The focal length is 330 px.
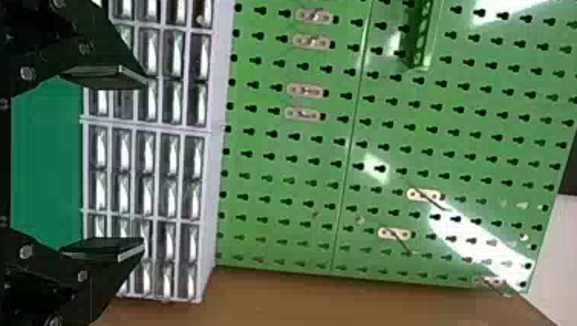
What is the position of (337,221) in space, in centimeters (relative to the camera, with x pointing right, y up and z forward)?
(11.2, -13.3, 75.7)

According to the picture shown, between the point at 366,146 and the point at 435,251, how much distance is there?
306 millimetres

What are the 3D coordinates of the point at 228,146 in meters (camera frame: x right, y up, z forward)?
(-0.129, 0.036, 0.716)

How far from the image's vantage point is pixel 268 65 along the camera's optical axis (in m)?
0.68

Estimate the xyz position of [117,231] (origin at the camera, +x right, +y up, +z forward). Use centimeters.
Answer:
(-31.0, -12.5, 59.3)

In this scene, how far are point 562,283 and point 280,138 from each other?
3.920 feet

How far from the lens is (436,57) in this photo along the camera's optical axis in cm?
67.9

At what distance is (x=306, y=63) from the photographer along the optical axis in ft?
2.24

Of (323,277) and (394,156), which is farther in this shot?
(323,277)

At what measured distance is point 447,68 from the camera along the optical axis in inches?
26.89

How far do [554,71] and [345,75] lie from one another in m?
0.44

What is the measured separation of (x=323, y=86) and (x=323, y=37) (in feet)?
0.32

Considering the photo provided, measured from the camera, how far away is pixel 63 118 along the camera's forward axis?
50.4cm

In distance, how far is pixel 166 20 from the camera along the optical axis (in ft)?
1.71

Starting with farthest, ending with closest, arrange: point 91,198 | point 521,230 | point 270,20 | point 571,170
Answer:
1. point 571,170
2. point 521,230
3. point 270,20
4. point 91,198

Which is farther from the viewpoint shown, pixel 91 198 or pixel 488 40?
pixel 488 40

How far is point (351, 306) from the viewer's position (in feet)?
2.32

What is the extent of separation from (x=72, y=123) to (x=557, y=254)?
148.5cm

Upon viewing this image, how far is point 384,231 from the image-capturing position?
76.3 centimetres

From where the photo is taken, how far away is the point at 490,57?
679 mm

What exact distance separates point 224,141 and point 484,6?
0.60 m

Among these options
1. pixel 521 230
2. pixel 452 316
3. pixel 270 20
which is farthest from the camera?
pixel 521 230
